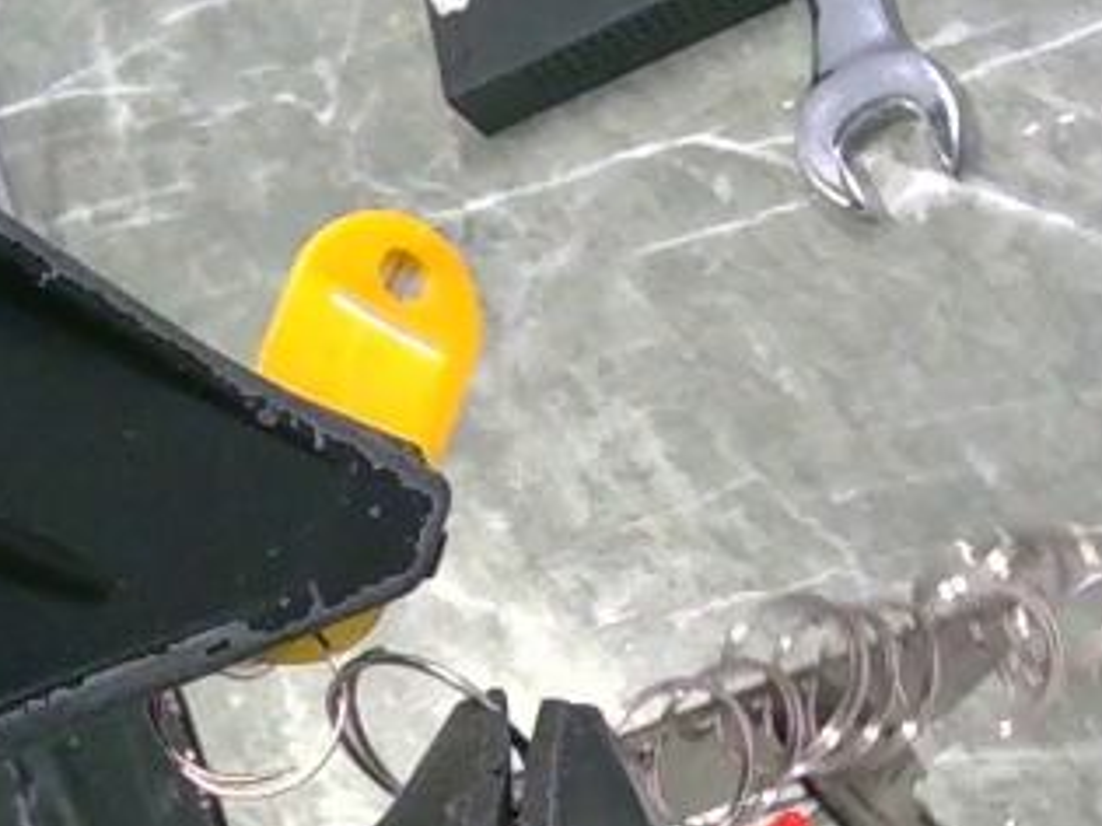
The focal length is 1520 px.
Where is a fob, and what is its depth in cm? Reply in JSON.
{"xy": [372, 334], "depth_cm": 15.9}
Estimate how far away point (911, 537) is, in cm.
38.8
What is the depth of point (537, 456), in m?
0.43
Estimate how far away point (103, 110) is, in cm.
52.2
